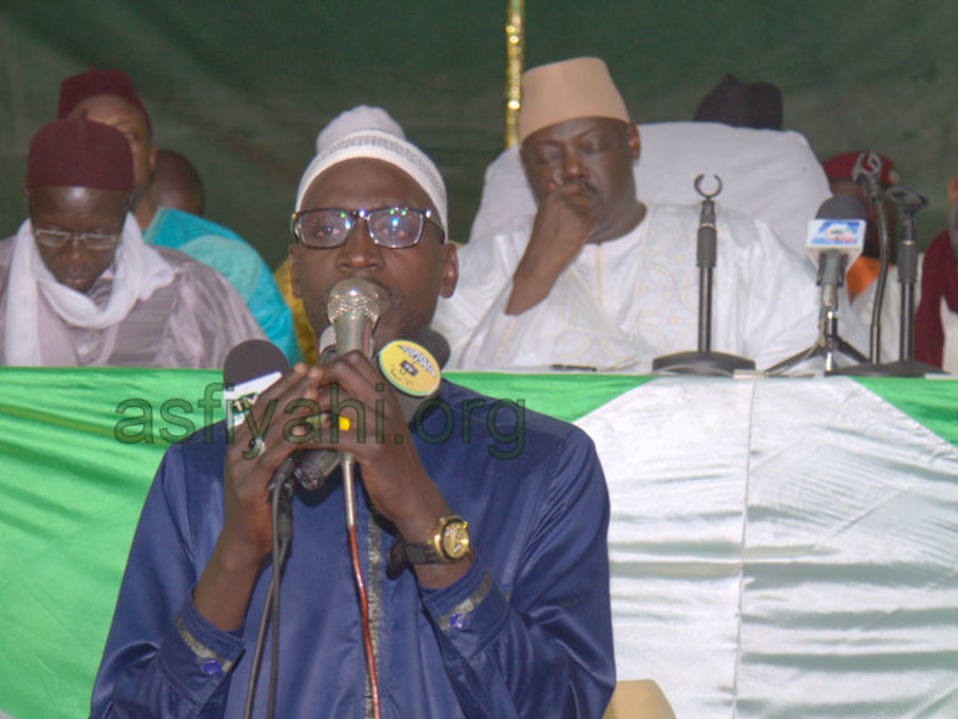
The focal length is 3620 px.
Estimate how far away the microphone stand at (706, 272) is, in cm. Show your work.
Edges: (704, 173), (704, 376)
Actual span parallel to the image plane: about 28.1 cm
Span in the image = 376 - 173 = 203 px
Depth = focal length * actual span / span in the image = 3620 * 28.1 / 203 = 501.1 cm
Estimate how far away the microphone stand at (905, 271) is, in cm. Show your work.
Edges: (898, 188), (892, 376)
Actual span parallel to the image plane: about 26.1 cm
Span in the image = sqrt((898 - 892)^2 + (376 - 188)^2) = 188 px
Depth = focal length * actual span / span in the image = 3620 * 26.1 / 188 = 502.6 cm
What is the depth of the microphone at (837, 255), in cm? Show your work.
Edges: (841, 194), (828, 307)
Actual span parallel to the image plane: about 15.5 cm
Span in the image = sqrt((841 - 828)^2 + (307 - 194)^2) = 114 px
Depth = focal length * actual span / span in the image = 3620 * 15.5 / 114 = 492.2 cm
